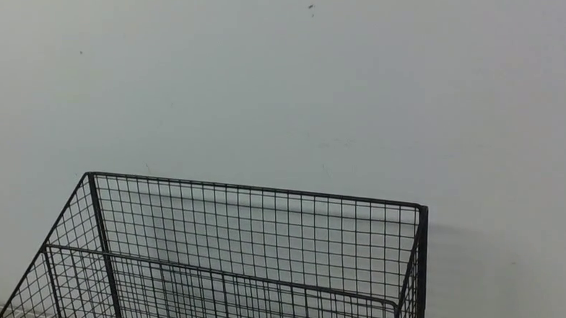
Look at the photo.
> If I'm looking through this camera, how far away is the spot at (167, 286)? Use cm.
77.9 cm
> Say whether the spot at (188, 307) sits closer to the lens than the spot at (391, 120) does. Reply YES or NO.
NO
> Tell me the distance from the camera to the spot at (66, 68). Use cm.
73.2 cm
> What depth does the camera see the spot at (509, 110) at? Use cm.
55.5 cm
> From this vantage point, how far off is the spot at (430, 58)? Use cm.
56.5 cm
